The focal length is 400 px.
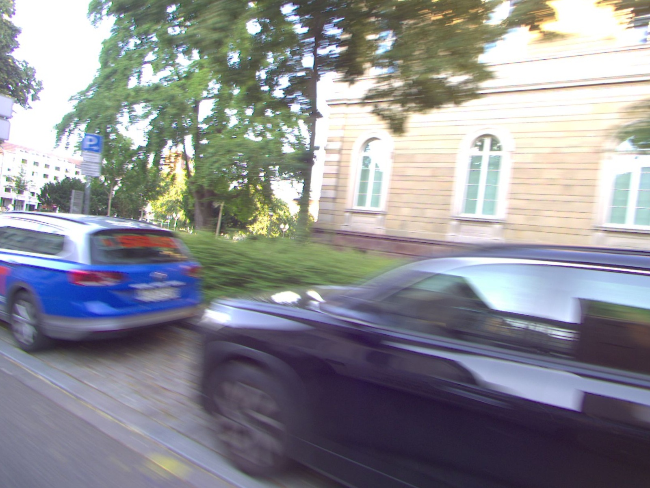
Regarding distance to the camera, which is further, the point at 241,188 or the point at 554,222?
the point at 241,188

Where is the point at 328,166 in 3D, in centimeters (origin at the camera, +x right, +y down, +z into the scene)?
(21, -370, 2009)

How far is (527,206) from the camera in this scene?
1527 cm

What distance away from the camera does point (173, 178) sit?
17.7m

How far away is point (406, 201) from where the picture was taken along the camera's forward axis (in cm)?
1792

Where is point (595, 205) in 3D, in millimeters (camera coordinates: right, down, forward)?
(9726, -1313, 14080)

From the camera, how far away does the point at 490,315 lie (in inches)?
123

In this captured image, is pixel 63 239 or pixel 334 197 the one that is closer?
pixel 63 239

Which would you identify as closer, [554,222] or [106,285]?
[106,285]

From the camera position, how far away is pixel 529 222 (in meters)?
15.2

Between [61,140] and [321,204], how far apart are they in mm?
10796

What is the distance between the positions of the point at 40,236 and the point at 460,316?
4.62 m

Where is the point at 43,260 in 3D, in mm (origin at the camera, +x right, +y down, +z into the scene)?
(-3003, 171, 4395)

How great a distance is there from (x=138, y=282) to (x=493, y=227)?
47.4 ft

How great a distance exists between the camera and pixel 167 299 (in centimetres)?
465

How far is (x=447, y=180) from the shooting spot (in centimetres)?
1700

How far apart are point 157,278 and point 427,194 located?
14.6 meters

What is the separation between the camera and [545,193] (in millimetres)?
14983

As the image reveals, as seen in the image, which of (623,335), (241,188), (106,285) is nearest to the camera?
(623,335)

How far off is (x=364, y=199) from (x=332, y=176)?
153 inches

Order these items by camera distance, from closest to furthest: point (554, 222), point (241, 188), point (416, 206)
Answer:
point (554, 222)
point (416, 206)
point (241, 188)

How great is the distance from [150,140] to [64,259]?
41.0 ft

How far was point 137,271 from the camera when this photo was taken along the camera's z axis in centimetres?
443
